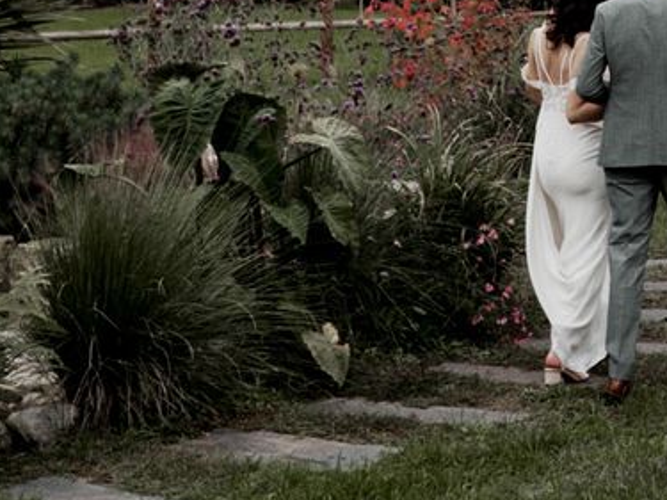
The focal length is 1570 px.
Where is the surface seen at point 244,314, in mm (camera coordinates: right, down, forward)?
(-364, 262, 6437)

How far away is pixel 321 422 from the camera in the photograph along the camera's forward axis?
6.07m

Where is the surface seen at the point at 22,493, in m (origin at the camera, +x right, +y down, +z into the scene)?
(-1.00, 0.78, 5.07)

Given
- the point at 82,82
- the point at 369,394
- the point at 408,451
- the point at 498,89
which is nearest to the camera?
the point at 408,451

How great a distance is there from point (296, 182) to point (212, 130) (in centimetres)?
55

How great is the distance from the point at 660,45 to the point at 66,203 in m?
2.45

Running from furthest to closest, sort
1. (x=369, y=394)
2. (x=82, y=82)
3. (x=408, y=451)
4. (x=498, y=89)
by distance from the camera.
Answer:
(x=498, y=89) > (x=82, y=82) > (x=369, y=394) > (x=408, y=451)

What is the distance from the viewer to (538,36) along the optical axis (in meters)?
7.10

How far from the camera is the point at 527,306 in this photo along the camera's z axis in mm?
8285

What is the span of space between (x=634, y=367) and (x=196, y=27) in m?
3.53

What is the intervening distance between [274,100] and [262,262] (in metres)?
0.73

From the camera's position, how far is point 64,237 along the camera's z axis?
6100 mm

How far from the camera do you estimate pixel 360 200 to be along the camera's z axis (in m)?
7.43

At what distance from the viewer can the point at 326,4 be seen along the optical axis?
14805 mm

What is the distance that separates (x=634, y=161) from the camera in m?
6.32

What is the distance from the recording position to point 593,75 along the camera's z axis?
641 centimetres

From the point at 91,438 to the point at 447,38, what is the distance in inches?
279

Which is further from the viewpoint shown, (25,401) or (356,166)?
(356,166)

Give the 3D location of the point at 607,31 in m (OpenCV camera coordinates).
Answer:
(1.11, -0.89, 6.32)

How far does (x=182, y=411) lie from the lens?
5.98m

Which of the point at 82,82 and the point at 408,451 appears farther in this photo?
the point at 82,82

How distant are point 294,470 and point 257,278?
5.85 feet

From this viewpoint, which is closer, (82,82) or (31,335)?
(31,335)
